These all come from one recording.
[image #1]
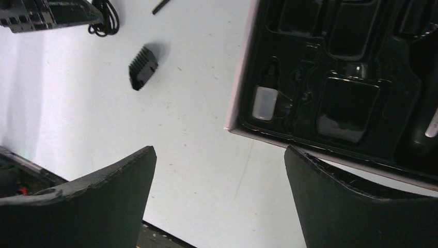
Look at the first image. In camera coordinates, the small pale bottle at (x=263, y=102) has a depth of 218 millimeters.
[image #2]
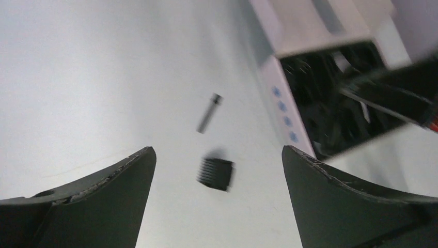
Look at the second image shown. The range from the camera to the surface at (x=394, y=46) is 581 millimeters.
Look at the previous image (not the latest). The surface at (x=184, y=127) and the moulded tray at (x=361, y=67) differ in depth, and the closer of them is the moulded tray at (x=361, y=67).
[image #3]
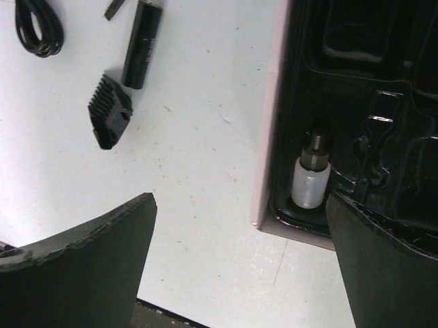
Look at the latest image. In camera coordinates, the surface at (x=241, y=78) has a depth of 223 millimeters.
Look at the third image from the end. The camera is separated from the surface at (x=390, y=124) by 184 millimeters.
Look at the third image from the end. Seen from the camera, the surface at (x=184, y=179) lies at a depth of 318 millimeters.
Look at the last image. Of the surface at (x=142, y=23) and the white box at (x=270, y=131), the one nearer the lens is the white box at (x=270, y=131).
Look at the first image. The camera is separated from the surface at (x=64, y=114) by 389 millimeters.
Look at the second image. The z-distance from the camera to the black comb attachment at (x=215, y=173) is 370 millimeters.
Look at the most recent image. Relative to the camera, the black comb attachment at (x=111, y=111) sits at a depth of 269 millimeters.
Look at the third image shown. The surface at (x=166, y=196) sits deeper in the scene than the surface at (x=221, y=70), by 65 millimeters.
